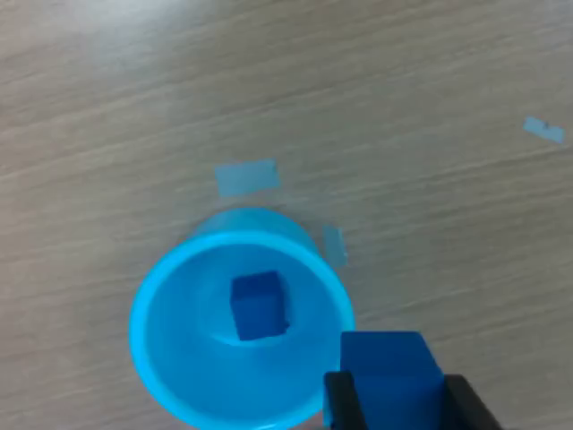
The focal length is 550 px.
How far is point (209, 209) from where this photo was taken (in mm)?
301

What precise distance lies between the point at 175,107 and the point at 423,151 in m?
0.134

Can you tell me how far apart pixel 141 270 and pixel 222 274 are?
0.046m

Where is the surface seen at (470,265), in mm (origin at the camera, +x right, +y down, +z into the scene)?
(105, 28, 314)

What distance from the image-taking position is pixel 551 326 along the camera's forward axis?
1.067 feet

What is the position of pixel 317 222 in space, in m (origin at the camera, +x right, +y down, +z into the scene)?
(0.018, 0.003, 0.305)

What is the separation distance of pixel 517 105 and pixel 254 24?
0.469ft

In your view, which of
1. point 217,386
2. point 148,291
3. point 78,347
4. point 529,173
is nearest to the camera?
point 148,291

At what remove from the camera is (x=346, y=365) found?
0.155 m

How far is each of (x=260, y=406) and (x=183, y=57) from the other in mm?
177

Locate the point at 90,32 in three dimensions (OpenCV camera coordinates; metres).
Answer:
(-0.097, -0.092, 0.276)

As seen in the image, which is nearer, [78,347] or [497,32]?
[497,32]

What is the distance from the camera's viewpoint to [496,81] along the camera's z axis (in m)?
0.286

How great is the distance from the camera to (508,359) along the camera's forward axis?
33.1 centimetres

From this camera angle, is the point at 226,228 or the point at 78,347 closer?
the point at 226,228

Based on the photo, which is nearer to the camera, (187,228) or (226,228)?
(226,228)

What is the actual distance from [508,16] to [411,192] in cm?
10.0

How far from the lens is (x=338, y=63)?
282 millimetres

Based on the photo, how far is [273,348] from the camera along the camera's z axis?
0.309 metres

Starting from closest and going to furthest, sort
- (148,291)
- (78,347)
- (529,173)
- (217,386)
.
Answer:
1. (148,291)
2. (217,386)
3. (529,173)
4. (78,347)

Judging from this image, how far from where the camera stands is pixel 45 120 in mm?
286

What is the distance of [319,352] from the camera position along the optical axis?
27.1cm

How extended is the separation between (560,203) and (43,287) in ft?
0.956
